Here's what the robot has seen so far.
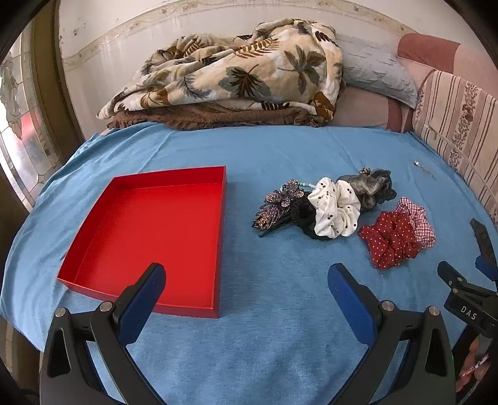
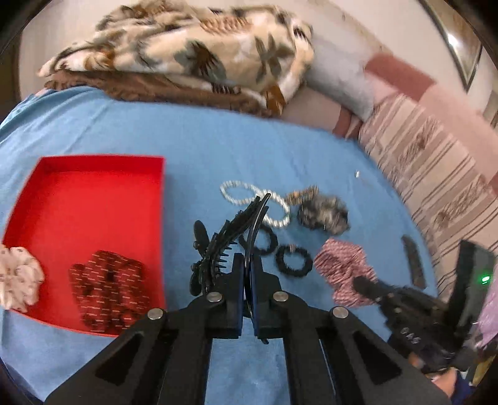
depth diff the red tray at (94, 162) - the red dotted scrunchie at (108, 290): 90 millimetres
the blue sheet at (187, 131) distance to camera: 371 millimetres
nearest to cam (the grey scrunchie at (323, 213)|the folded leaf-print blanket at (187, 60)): The grey scrunchie
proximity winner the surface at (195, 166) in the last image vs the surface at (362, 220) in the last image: The surface at (195, 166) in the last image
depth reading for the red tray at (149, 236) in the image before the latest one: 255 millimetres
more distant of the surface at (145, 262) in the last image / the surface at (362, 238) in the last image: The surface at (362, 238) in the last image
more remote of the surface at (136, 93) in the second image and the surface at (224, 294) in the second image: The surface at (136, 93) in the second image
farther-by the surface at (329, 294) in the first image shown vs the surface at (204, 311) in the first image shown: 29 millimetres
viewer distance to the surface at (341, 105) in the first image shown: 526 millimetres
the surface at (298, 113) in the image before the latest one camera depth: 528 millimetres
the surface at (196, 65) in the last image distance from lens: 364 millimetres
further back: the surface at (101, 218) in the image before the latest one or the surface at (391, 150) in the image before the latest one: The surface at (391, 150) in the image before the latest one
